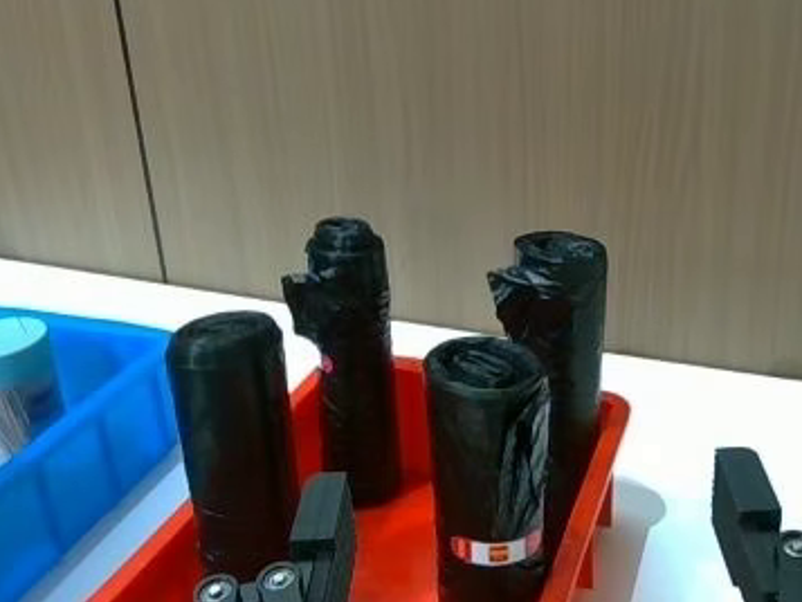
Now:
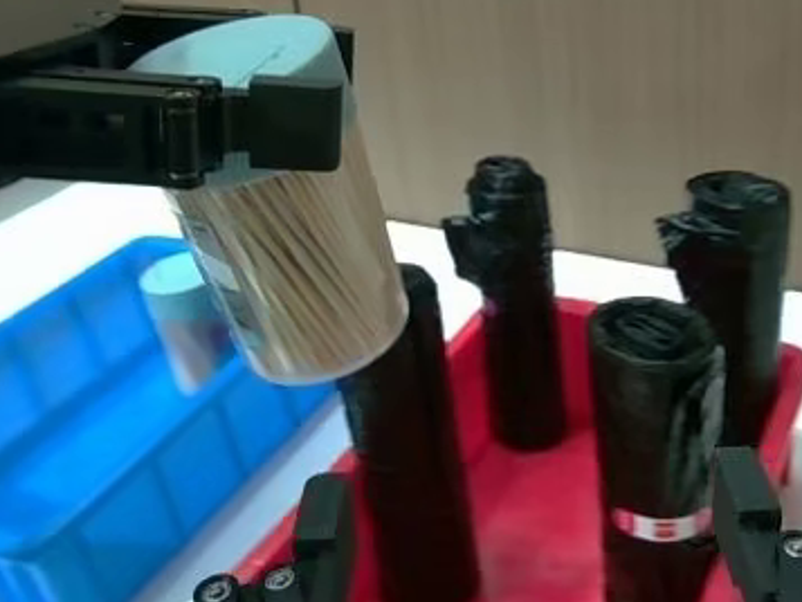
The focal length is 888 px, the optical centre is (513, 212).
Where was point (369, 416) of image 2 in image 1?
[212, 465]
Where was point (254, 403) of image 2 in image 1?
[78, 470]
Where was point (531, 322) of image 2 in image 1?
[367, 378]
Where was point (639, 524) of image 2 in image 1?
[474, 550]
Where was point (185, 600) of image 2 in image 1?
out of view
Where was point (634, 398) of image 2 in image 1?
[470, 425]
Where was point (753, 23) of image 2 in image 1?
[572, 106]
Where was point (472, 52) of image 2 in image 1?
[309, 126]
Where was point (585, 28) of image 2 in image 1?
[419, 105]
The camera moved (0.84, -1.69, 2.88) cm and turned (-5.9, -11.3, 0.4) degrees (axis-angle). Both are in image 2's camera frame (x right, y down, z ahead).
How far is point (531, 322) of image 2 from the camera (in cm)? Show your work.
In image 1: (367, 378)
Lens distortion: small
With the camera's turn undone = (367, 378) rotated by (5.9, 11.3, -0.4) degrees = (545, 283)
Parallax in y = 283 - 322 = -39 px
Pixels from centre = 283 - 212 = 71 px
Depth = (focal length * move down - pixels from centre * move ahead) / parallax = (888 * (-1.69) - 71 * 2.88) / (-39) = (-1500.72 - 204.48) / (-39) = -1705.2 / (-39) = 43.7 cm
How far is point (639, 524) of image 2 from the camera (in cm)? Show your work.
In image 1: (474, 550)
Lens distortion: small
With the camera's turn undone = (474, 550) rotated by (5.9, 11.3, -0.4) degrees = (651, 451)
Parallax in y = 451 - 524 = -73 px
Pixels from centre = 451 - 212 = 239 px
Depth = (focal length * move down - pixels from centre * move ahead) / parallax = (888 * (-1.69) - 239 * 2.88) / (-73) = (-1500.72 - 688.32) / (-73) = -2189.04 / (-73) = 30.0 cm
